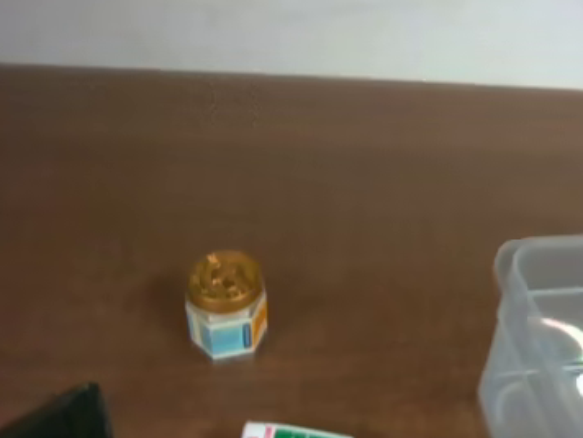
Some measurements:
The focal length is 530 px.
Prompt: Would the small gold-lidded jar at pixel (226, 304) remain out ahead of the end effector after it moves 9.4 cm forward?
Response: Yes

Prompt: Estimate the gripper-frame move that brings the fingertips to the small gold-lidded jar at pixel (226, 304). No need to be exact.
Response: Go 7 cm left, 9 cm down and 15 cm forward.

